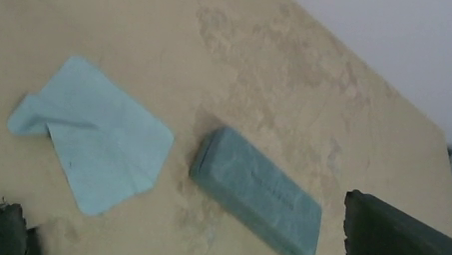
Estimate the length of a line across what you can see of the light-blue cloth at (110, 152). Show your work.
Physical span: about 13.0 cm
Edges: (48, 83), (144, 191)
Span in pixels = sqrt((144 - 48)^2 + (191 - 83)^2) = 144 px
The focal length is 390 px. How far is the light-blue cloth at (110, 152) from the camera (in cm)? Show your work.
Depth = focal length * physical span / span in pixels = 390 * 13.0 / 144 = 35.2 cm
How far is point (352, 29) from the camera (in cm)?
68.6
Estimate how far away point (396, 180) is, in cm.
63.9
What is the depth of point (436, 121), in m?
0.817
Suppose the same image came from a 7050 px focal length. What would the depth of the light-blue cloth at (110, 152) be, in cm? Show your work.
Depth = focal length * physical span / span in pixels = 7050 * 13.0 / 144 = 636.5 cm
